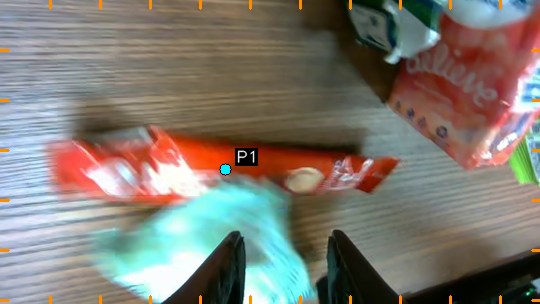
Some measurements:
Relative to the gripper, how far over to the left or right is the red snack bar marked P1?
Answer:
27 mm left.
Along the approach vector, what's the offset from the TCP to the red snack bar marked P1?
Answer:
42 mm.
